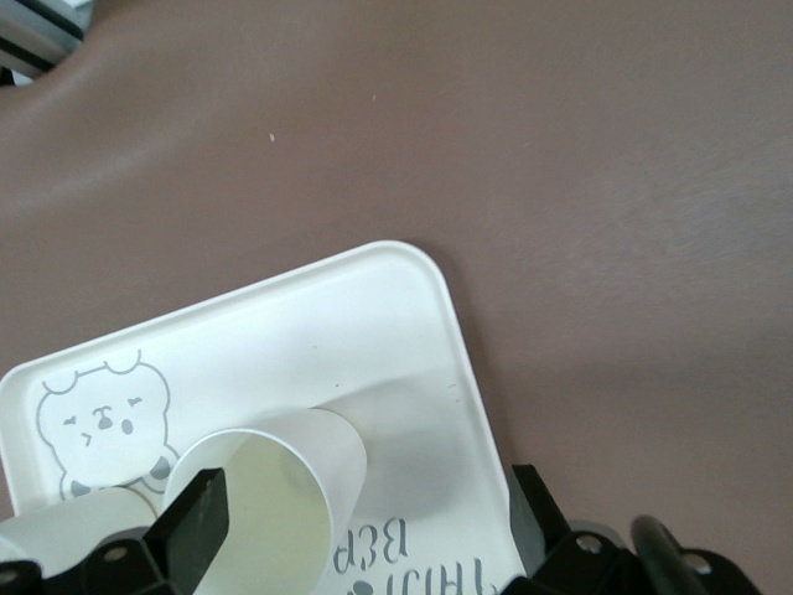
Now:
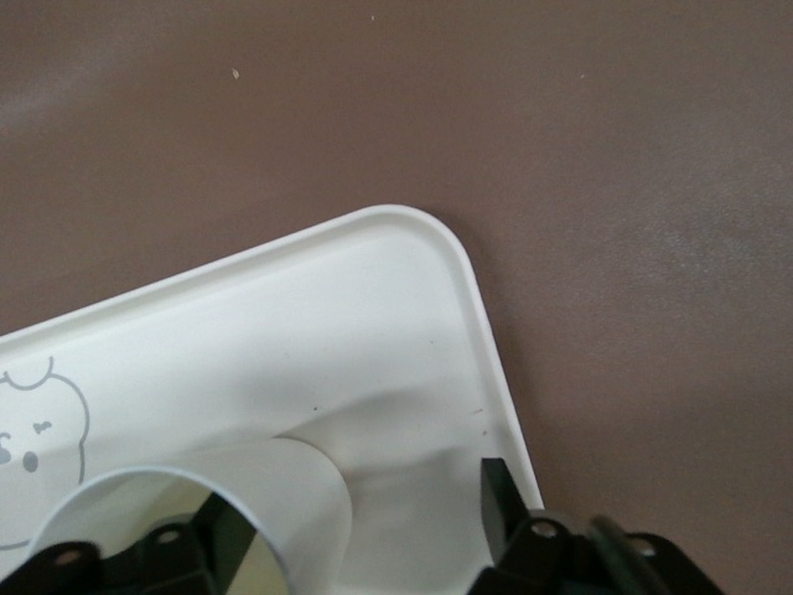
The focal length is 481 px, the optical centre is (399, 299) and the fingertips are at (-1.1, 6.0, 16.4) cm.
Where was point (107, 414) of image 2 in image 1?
[183, 392]
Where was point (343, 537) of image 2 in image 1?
[361, 479]
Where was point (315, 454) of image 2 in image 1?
[339, 419]
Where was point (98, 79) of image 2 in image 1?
[171, 142]
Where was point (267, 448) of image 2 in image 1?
[306, 415]
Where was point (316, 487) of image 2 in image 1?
[342, 443]
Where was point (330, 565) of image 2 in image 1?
[351, 499]
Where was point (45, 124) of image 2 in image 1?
[131, 177]
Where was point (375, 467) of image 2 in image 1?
[382, 426]
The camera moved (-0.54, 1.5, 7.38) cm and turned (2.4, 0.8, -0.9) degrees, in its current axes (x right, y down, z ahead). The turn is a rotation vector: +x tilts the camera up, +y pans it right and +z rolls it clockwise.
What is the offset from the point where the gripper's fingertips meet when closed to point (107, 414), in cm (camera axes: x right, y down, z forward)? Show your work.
In image 1: (183, 392)
Lens distortion: small
Without the rotation = (183, 392) rotated by (-2.4, -0.8, 0.9) degrees = (171, 410)
Parallax in x = 171 - 107 = 64 px
Pixels from centre = 171 - 399 = -228 px
Depth = (focal length * move right - pixels from centre * move ahead) / parallax = (481 * (-0.54) - (-228) * 7.38) / 64 = (-259.74 - (-1682.64)) / 64 = 1422.9 / 64 = 22.2 cm
Right of the camera ~ -13.7 cm
Down from the camera ~ 5.4 cm
Offset = (right, down, depth) - fingertips = (-13.7, 5.4, 22.2) - (-1.1, 6.0, 16.4) = (-12.6, -0.6, 5.8) cm
Between the fingers? no
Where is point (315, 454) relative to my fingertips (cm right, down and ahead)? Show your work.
In image 1: (339, 419)
Lens distortion: small
Without the rotation = (339, 419) rotated by (-2.4, -0.8, 0.9) degrees = (329, 440)
Parallax in x = 329 - 315 = 14 px
Pixels from centre = 329 - 399 = -70 px
Depth = (focal length * move right - pixels from centre * move ahead) / parallax = (481 * (-0.54) - (-70) * 7.38) / 14 = (-259.74 - (-516.6)) / 14 = 256.86 / 14 = 18.3 cm
Right of the camera = (x - centre x) * depth / focal length = (315 - 399) * 18.3 / 481 = -3.2 cm
Down from the camera = (y - centre y) * depth / focal length = (454 - 299) * 18.3 / 481 = 5.9 cm
Offset = (right, down, depth) - fingertips = (-3.2, 5.9, 18.3) - (-1.1, 6.0, 16.4) = (-2.1, -0.1, 1.9) cm
Between the fingers? no
